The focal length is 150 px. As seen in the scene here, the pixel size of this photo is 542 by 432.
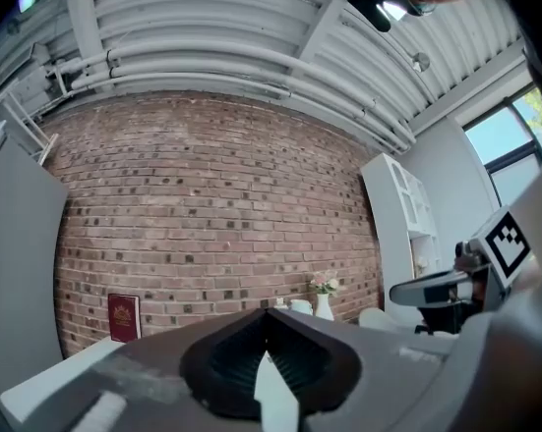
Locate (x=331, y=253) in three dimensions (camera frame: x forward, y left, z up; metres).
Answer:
(0.891, -0.391, -0.235)

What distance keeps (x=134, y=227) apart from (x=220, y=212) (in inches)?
17.64

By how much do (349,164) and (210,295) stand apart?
150.1 cm

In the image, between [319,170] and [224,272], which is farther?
[319,170]

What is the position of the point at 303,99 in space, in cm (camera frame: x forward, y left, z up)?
(117.1, -30.0, 105.6)

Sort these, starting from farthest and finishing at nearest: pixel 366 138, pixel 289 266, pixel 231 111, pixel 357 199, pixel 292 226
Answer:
pixel 366 138 → pixel 357 199 → pixel 231 111 → pixel 292 226 → pixel 289 266

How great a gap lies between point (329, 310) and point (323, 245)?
1.263ft

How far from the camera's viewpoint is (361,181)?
127.7cm

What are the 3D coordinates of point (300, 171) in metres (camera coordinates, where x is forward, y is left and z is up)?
(1.025, -0.207, 0.315)

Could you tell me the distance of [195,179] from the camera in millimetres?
748

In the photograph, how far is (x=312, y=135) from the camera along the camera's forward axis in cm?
124.1

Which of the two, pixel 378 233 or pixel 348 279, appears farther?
pixel 378 233

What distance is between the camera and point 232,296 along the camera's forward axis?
620 millimetres

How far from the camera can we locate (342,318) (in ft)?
2.52

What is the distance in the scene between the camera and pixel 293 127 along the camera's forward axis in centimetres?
119.0

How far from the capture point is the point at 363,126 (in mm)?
1444

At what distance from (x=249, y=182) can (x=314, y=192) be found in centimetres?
44.6

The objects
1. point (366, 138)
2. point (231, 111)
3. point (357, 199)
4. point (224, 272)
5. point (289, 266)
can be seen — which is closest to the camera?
point (224, 272)

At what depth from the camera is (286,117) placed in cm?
121.6

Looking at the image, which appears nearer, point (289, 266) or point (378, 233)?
point (289, 266)

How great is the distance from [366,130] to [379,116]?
0.703 ft

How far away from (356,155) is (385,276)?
3.890 ft

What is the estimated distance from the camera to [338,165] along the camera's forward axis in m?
1.22
